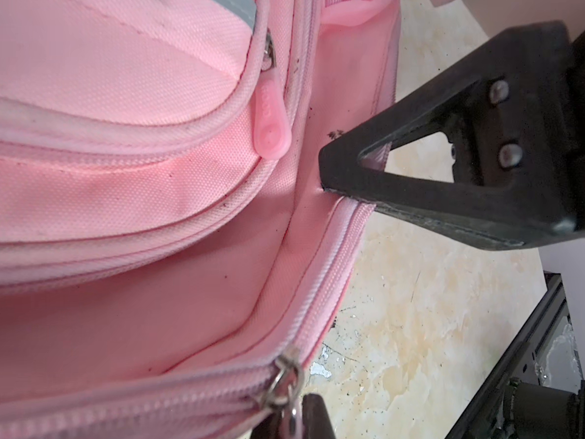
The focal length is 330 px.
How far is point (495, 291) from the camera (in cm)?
42.8
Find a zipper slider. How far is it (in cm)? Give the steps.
Location: (271, 124)
Edge pixels: (272, 41), (272, 159)
Size in pixels = 159 − 41 = 118 px
True size ≈ 4.4 cm
Distance = focal length × true size / size in pixels = 330 × 4.4 / 118 = 12.3 cm
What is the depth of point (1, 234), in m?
0.08
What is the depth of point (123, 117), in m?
0.09
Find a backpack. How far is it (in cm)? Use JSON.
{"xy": [84, 249], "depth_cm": 9.0}
